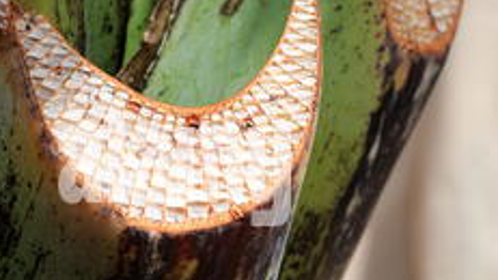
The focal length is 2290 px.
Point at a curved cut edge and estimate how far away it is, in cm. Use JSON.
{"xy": [167, 138], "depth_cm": 63.2}
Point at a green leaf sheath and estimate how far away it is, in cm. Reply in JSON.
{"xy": [376, 63], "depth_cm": 72.3}
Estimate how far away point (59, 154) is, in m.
0.617
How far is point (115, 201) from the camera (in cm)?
61.7
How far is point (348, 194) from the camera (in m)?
0.745
